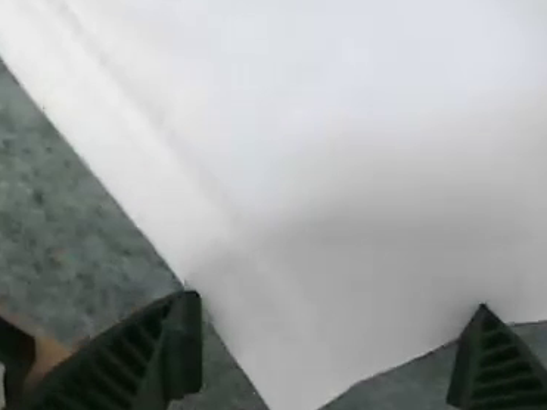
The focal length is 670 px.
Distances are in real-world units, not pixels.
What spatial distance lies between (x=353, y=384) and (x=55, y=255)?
70mm

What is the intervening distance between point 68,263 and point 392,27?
8.1 cm

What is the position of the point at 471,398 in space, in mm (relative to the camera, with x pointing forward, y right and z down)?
(101, 29, 28)

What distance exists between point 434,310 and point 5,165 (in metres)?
0.088

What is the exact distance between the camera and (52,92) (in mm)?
116

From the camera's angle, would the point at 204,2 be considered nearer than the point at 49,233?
Yes

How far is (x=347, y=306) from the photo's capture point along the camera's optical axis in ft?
0.446

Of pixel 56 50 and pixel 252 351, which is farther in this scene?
pixel 252 351

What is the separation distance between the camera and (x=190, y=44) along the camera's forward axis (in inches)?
4.35

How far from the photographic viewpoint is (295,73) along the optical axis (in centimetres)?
11.1

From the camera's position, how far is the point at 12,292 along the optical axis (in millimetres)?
147

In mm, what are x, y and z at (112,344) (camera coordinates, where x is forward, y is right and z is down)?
(112, -27, 24)

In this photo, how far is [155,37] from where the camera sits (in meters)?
0.111

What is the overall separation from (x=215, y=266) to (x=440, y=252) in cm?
4.3

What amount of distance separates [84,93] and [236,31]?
0.097 feet

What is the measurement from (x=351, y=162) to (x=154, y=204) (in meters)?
0.039

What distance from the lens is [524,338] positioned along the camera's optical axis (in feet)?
0.444

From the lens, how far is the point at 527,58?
0.106 m

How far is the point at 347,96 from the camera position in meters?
0.112

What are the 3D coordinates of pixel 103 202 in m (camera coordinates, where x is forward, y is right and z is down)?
(0.129, -0.033, 0.000)

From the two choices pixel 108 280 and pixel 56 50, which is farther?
pixel 108 280
